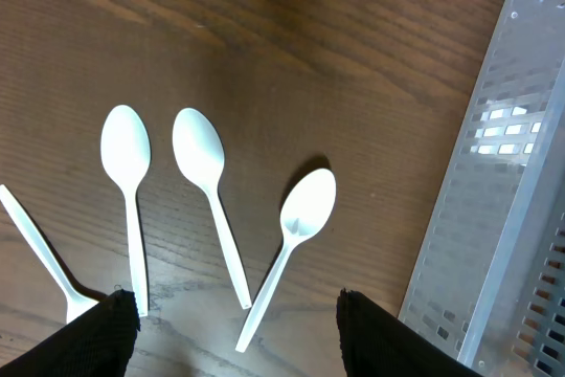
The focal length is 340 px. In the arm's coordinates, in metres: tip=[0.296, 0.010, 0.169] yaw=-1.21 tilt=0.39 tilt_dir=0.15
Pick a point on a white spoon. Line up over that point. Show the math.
White spoon: pixel (125, 141)
Spot straight below the gripper: (212, 214)
Error right in the image ≈ -0.067 m
Error up in the image ≈ 0.056 m
Image right, in the arm's axes = (cos(yaw), sin(yaw)) = (cos(-1.21), sin(-1.21)) = (0.353, -0.936)
Image up, in the arm's axes = (-sin(yaw), cos(yaw)) = (0.936, 0.353)
Move = error right * image right + error up * image up = -0.067 * (0.353, -0.936) + 0.056 * (0.936, 0.353) = (0.029, 0.082) m
New position = tip + move = (0.296, 0.010) + (0.029, 0.082) = (0.325, 0.092) m
Distance to move = sqrt(0.029^2 + 0.082^2) = 0.087 m
Already lined up (within 0.02 m)? 0.087 >= 0.02, so no
